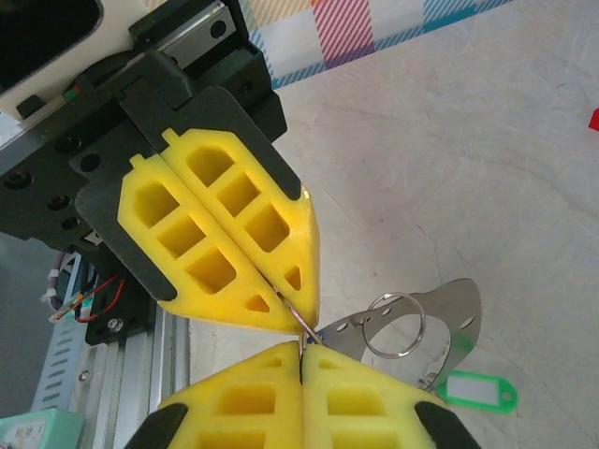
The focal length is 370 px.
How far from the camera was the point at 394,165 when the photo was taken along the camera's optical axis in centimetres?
39.8

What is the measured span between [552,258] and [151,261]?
0.304 meters

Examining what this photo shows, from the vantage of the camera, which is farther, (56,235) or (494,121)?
(494,121)

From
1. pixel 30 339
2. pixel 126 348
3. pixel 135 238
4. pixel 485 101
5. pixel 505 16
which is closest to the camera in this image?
pixel 135 238

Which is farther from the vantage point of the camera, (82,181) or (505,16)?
(505,16)

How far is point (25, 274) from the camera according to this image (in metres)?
0.453

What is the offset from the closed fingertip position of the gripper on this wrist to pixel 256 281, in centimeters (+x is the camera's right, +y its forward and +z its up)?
(-1.2, 0.5, 2.0)

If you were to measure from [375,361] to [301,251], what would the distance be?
206 mm

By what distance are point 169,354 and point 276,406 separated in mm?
299

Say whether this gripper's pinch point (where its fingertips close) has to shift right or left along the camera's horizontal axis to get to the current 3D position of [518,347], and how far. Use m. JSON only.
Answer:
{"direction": "right", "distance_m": 0.152}

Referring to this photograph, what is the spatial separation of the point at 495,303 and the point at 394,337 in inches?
3.13

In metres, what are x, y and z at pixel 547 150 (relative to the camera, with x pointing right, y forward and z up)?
(0.244, 0.352, 0.073)

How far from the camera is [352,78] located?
0.536m

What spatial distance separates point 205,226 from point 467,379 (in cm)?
23.1

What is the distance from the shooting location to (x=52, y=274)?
0.427 m

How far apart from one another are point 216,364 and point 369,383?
0.263 metres

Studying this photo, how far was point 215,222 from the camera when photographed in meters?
0.098

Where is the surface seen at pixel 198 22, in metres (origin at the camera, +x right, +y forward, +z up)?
(-0.031, 0.117, 0.065)

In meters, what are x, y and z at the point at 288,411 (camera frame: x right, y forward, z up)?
(-0.001, 0.061, -0.031)

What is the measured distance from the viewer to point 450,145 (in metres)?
0.393

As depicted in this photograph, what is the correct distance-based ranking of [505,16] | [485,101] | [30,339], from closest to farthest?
[30,339], [485,101], [505,16]

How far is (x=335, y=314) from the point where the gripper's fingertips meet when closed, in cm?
21.9

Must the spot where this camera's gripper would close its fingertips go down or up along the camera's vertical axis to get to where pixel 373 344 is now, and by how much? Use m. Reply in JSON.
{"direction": "down", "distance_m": 0.056}

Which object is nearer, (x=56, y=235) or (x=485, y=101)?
(x=56, y=235)

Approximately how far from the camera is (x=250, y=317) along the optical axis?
0.319 feet

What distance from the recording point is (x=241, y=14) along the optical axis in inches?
4.91

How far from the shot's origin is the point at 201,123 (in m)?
0.101
